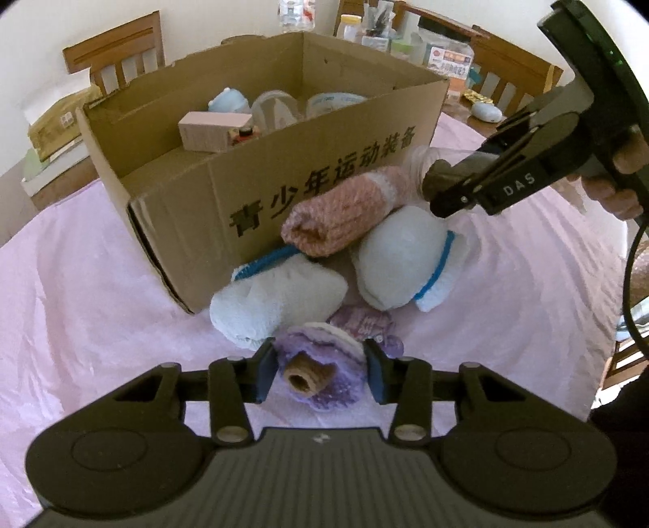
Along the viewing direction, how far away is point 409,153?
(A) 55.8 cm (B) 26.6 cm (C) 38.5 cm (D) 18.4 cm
B
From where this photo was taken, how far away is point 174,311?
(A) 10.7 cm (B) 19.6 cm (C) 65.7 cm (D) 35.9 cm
B
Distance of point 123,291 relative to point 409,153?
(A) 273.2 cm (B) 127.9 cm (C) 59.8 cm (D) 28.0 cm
D
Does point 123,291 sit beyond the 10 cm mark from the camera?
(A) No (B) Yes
B
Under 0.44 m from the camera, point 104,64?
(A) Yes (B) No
B
